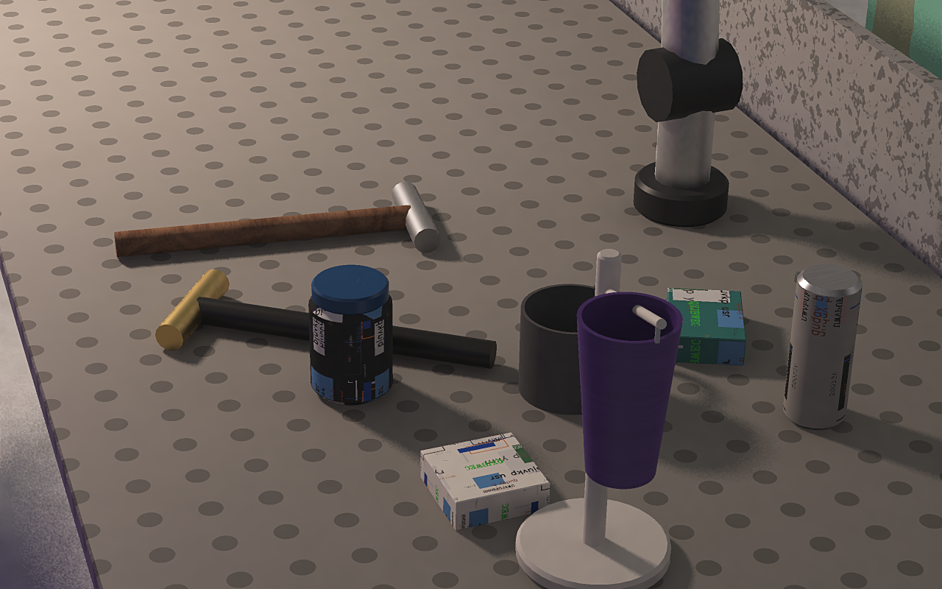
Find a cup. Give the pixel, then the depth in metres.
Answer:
(625, 385), 1.202 metres

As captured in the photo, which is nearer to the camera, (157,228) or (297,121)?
(157,228)

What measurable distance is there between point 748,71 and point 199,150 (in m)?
0.683

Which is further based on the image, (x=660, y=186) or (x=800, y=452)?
(x=660, y=186)

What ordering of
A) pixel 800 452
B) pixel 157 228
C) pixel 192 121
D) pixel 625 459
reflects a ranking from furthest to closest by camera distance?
pixel 192 121 → pixel 157 228 → pixel 800 452 → pixel 625 459

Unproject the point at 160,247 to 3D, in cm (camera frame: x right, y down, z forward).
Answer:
(-30.2, -4.6, 186.7)

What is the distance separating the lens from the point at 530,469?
1.510 m

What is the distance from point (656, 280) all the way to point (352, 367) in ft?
1.210

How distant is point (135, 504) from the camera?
59.29 inches

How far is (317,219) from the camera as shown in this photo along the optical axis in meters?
1.900

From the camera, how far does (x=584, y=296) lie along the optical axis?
5.485 feet

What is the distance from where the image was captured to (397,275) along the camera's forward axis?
6.064 ft

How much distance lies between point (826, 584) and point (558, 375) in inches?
12.01

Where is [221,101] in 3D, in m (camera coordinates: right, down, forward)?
(-0.288, -0.223, 2.219)

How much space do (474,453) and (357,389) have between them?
0.146 m

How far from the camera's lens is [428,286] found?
1.830m

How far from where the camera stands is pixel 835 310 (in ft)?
5.107

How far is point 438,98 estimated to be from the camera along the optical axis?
2.236 m
